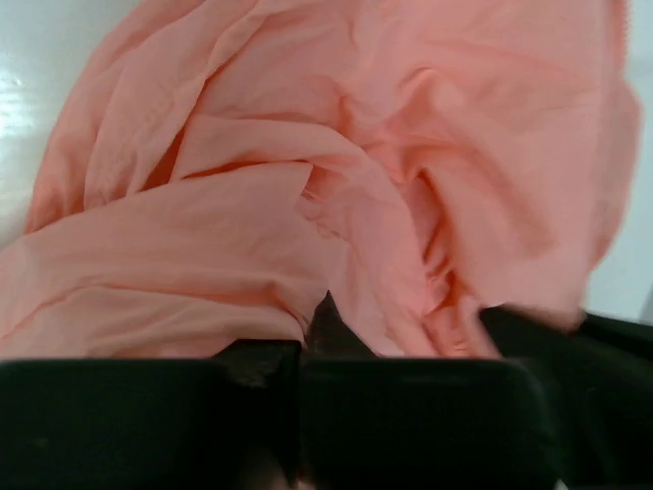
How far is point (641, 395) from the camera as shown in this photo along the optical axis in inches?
5.54

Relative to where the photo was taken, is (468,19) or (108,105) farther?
(468,19)

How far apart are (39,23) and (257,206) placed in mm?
89

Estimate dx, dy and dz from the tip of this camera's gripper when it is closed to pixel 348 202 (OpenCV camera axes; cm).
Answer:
(1.5, -3.5, 1.3)

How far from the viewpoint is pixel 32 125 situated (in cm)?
13.3

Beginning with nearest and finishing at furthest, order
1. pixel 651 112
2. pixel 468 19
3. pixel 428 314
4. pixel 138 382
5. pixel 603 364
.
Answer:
pixel 138 382
pixel 603 364
pixel 468 19
pixel 428 314
pixel 651 112

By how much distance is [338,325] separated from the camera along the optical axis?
0.103 metres

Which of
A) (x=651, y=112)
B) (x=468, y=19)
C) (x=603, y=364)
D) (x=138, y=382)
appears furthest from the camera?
(x=651, y=112)

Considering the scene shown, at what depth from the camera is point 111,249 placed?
11.6 cm

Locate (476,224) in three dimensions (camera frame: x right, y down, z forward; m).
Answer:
(0.070, -0.011, 0.186)

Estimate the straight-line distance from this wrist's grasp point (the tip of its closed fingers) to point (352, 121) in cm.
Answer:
7.2

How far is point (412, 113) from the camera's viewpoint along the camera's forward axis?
0.175m

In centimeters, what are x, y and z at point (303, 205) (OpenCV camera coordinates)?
(-0.9, -1.6, 15.0)

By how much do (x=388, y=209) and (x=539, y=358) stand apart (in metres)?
0.088

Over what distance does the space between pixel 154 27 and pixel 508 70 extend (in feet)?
0.499

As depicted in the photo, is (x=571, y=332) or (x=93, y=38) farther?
(x=571, y=332)

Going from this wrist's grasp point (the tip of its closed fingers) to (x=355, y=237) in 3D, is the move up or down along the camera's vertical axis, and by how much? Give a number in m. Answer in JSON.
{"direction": "up", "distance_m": 0.021}

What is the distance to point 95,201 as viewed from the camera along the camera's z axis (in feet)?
0.413

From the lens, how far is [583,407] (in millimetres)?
152

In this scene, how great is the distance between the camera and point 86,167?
12.7 centimetres

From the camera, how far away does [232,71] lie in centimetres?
13.8

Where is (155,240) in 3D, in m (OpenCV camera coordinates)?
(-0.051, -0.002, 0.119)

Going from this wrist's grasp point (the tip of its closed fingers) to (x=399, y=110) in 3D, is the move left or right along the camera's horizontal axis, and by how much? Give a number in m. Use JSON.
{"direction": "right", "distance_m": 0.038}

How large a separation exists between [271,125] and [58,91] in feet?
0.236

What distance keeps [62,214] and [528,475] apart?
146mm

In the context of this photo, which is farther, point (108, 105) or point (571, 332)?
point (571, 332)

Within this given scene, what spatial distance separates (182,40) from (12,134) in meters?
0.065
